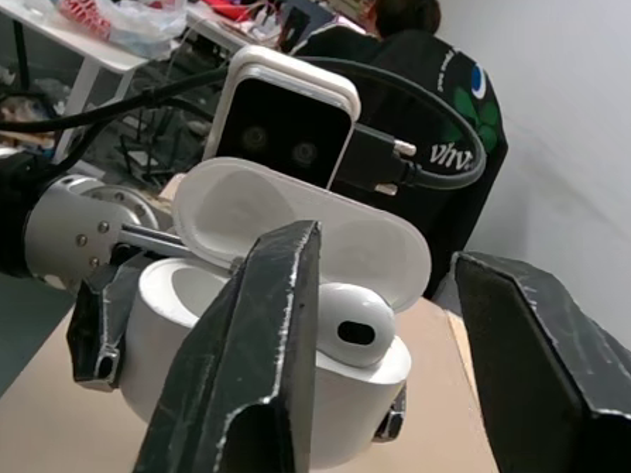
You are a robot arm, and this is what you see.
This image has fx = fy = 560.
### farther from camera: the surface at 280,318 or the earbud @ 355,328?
earbud @ 355,328

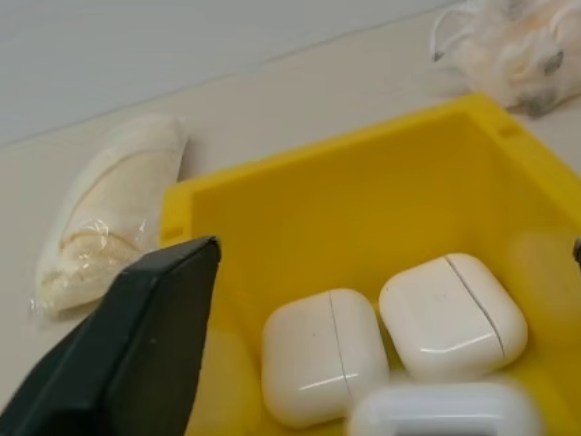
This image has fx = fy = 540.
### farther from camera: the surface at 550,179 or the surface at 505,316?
surface at 505,316

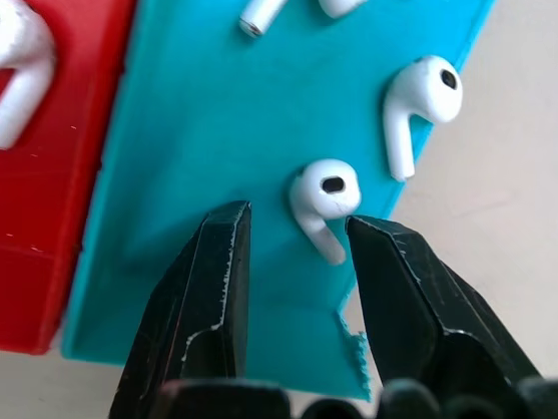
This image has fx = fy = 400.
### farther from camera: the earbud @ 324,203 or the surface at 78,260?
earbud @ 324,203

